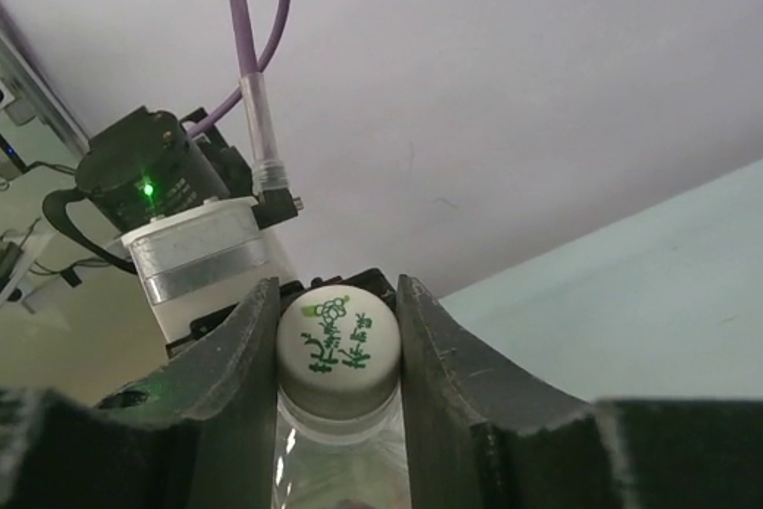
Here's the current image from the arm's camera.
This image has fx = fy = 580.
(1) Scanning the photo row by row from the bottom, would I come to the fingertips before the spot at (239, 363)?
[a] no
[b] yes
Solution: a
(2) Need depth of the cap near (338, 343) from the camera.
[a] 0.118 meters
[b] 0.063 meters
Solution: a
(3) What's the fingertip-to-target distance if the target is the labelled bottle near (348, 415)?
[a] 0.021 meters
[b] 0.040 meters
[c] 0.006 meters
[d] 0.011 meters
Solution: b
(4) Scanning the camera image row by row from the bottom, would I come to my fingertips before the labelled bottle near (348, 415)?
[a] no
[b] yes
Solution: a
